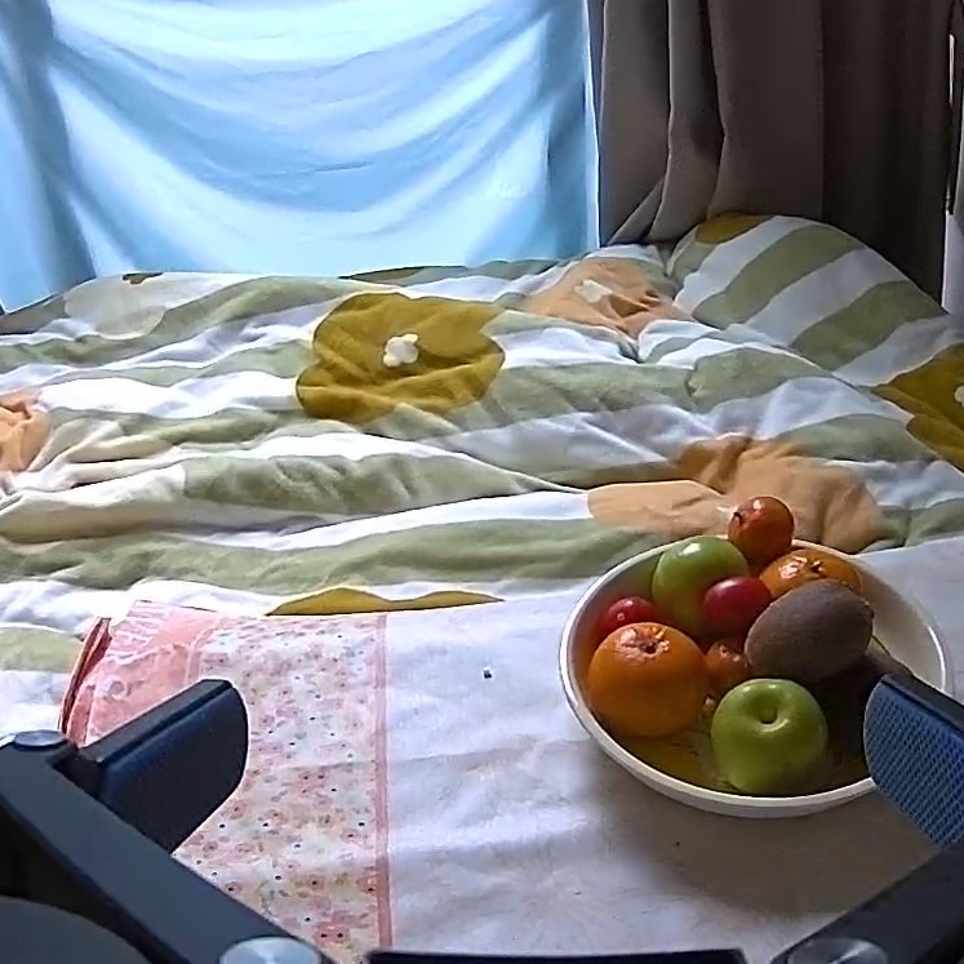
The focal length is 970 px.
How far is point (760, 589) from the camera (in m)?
0.48
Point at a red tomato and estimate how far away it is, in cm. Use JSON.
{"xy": [731, 607], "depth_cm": 47.3}
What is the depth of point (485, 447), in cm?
102.7
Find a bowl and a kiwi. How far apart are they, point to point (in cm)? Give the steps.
Bowl: pixel (902, 618), depth ~ 49.6 cm
Kiwi: pixel (809, 635), depth ~ 42.7 cm
Gap across the image ~ 7.2 cm
Depth gap = 49.6 - 42.7 = 6.9 cm
Total distance = sqrt(gap across the image**2 + depth gap**2) = sqrt(7.2**2 + 6.9**2) = 10.0 cm
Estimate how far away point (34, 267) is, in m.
1.56
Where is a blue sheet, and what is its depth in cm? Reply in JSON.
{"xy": [336, 100], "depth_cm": 153.2}
